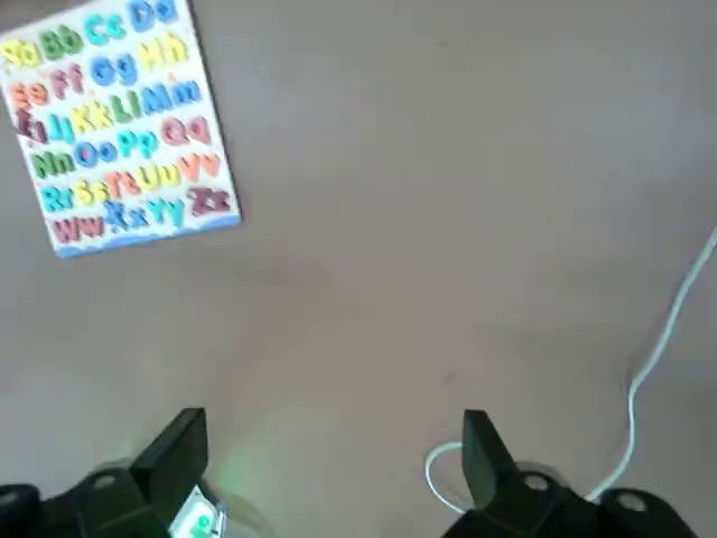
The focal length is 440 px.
(1) Please tell me the depth of the spot at column 57, row 279 as seen from the camera. [cm] Leave out the unit.
Solution: 64.3
(2) Give me the range from the camera to the spot at column 324, row 259. [cm] Leave out the unit.
Solution: 55.7
(3) The spot at column 354, row 107 vs the spot at column 52, row 240, which is nearer the lens?
Solution: spot at column 354, row 107
(4) Distance, the spot at column 354, row 107 to the spot at column 57, row 279 in cm? Leave out the unit.
Solution: 50.7
(5) Is the spot at column 431, row 96 nearer the camera than the spot at column 26, row 504 is? True or false?
Solution: False
(6) Estimate the distance that separates the spot at column 431, row 96 and the spot at column 52, row 240. [cm] Leave out the unit.
Solution: 56.6
(7) I want to know how far the spot at column 575, row 40 is from the camera. [cm] Leave out the unit.
Solution: 45.1
